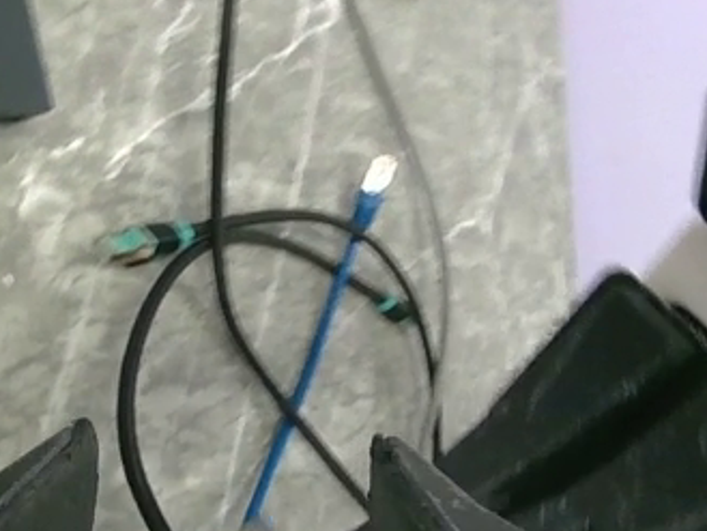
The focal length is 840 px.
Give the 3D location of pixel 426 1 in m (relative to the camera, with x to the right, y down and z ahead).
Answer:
(0.048, -0.179, 0.604)

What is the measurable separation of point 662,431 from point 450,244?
0.424m

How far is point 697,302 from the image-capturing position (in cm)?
19.7

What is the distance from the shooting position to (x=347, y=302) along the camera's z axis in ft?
1.589

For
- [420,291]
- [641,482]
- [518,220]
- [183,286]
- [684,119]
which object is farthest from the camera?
[684,119]

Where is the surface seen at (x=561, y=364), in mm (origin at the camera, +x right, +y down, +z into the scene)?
(45, 22, 189)

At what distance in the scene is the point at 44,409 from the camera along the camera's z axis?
308 mm

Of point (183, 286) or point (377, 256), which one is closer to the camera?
point (183, 286)

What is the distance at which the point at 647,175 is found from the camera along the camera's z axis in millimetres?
786

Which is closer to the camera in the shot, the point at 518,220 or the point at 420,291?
the point at 420,291

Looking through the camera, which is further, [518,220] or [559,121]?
[559,121]

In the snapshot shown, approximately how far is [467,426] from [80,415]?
33.1cm

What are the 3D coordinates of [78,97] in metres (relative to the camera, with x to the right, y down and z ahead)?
(-0.112, -0.068, 0.341)

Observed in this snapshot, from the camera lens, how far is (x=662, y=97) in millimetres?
788

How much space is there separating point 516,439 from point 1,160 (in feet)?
0.725

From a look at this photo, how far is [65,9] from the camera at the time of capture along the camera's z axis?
1.121 feet

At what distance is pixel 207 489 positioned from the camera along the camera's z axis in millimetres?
374

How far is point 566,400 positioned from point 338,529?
29.5 centimetres

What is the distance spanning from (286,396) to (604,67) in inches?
21.05

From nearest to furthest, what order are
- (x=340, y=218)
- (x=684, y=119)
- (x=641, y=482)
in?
1. (x=641, y=482)
2. (x=340, y=218)
3. (x=684, y=119)

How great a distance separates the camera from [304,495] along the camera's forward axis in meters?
0.431

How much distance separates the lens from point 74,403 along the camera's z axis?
0.320 meters

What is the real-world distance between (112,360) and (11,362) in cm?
4.8
